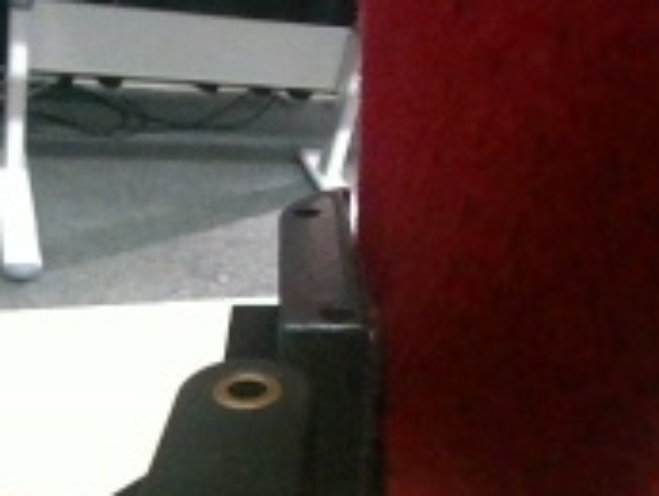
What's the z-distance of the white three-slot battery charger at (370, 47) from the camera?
I can't find the white three-slot battery charger in this picture.
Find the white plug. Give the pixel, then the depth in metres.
There isn't a white plug in this view.
At which pixel can you see the white-legged desk, and how far away, in metres?
(43, 24), 1.56 metres
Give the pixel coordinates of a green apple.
I can't answer that: there isn't a green apple in the photo.
